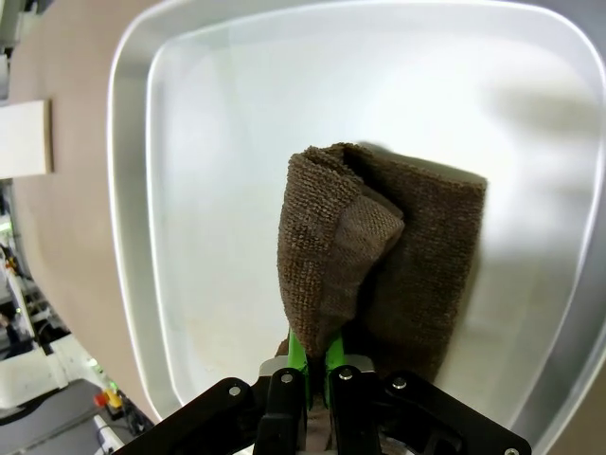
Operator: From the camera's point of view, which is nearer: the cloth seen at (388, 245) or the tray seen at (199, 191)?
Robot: The cloth
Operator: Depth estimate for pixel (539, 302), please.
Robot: 11 centimeters
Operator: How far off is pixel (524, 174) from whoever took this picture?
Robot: 11 centimeters
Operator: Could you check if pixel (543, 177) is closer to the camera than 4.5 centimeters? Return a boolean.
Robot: False
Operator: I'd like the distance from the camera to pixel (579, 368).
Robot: 9 centimeters
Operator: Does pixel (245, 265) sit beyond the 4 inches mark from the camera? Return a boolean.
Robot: True
